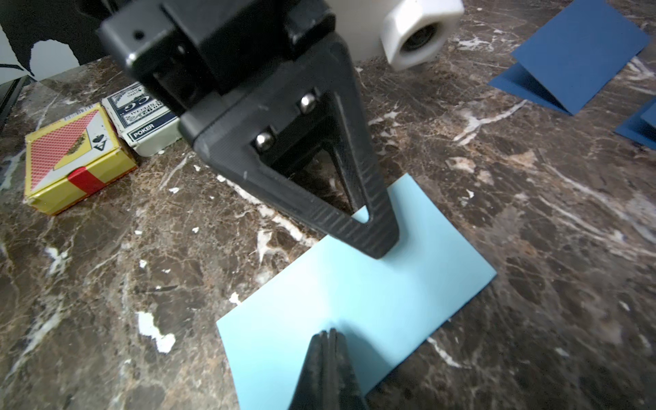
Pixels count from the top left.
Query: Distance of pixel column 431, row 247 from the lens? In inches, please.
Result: It's about 4 inches away.
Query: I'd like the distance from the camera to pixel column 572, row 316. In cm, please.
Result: The camera is 10 centimeters from pixel column 572, row 316.
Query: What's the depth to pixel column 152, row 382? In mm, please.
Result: About 104 millimeters.
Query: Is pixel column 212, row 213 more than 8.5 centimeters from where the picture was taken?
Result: Yes
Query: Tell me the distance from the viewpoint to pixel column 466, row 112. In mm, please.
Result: About 173 millimeters from the camera.
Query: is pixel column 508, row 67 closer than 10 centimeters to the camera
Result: No
